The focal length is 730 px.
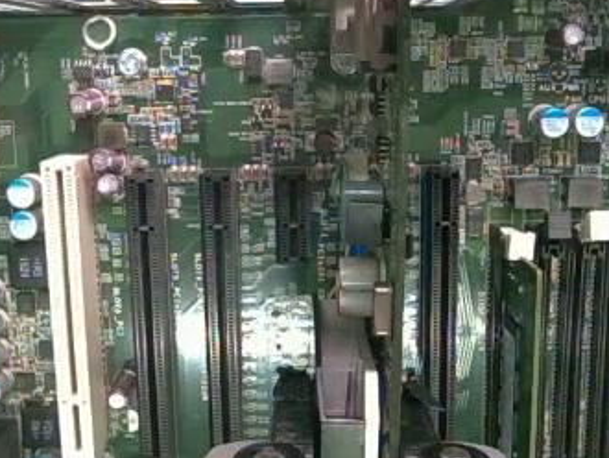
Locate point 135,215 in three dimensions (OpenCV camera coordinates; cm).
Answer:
(-4.7, -0.4, 20.3)

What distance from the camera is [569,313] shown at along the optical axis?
210 mm

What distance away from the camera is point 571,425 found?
21.8cm

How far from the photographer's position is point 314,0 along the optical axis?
0.565 ft

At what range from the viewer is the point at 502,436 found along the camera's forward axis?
21.7 centimetres

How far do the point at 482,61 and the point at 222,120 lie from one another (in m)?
0.074

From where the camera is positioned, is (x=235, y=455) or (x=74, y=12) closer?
(x=235, y=455)

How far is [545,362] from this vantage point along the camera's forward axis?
0.213 meters

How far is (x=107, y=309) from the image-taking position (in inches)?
8.35

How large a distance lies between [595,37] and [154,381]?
15.8 cm

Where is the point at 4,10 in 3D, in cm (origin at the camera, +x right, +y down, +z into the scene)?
(-7.4, -5.4, 17.5)

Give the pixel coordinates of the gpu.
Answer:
[349,366]

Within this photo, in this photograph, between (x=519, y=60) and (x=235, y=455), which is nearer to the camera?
(x=235, y=455)

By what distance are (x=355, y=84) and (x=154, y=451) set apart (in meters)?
0.123

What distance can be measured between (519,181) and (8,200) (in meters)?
0.144

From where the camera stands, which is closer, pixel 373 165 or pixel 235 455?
pixel 235 455

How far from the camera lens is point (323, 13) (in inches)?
7.61

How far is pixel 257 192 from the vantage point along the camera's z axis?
0.205 metres
